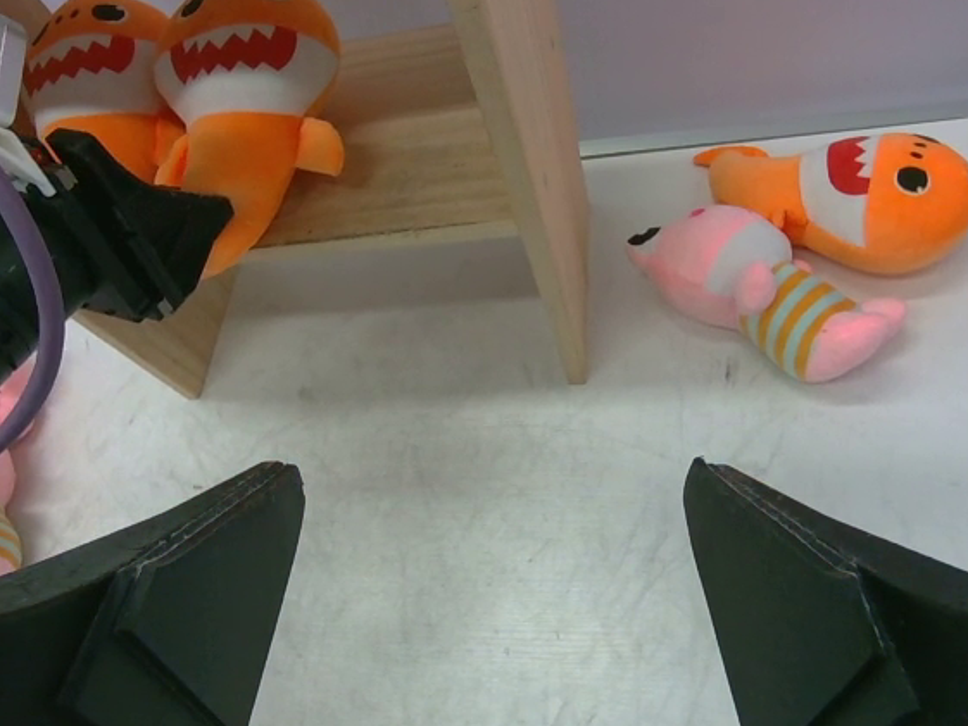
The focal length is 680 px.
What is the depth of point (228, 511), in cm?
11.1
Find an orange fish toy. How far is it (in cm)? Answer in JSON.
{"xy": [92, 56], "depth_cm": 43.5}
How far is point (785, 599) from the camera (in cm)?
10.1
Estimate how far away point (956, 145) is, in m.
0.603
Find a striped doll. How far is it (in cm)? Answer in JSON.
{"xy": [725, 268], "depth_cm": 50.1}
